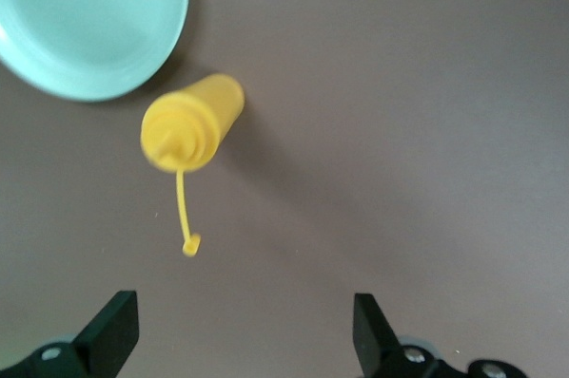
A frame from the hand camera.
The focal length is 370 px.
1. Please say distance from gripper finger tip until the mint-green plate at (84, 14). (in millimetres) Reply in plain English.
Distance is 303 mm.
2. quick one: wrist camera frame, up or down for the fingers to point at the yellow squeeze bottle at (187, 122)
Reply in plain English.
Shift up.
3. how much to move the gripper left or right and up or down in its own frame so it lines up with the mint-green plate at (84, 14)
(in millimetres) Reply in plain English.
It's 158 mm left and 178 mm up.
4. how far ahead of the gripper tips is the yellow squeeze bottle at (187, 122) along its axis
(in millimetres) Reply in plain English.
51 mm forward.
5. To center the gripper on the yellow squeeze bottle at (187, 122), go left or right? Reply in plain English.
Pretty sure it's left.
